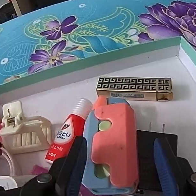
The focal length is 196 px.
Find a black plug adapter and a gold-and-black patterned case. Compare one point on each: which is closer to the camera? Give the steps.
Black plug adapter: pixel (147, 159), depth ≈ 14.4 cm
Gold-and-black patterned case: pixel (134, 87), depth ≈ 20.7 cm
Comparison: 14.4 < 20.7
Closer to the camera: black plug adapter
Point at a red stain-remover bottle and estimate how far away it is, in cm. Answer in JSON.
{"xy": [64, 137], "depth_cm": 17.1}
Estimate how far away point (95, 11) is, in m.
0.335
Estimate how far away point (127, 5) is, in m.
0.335
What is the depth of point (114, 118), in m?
0.151
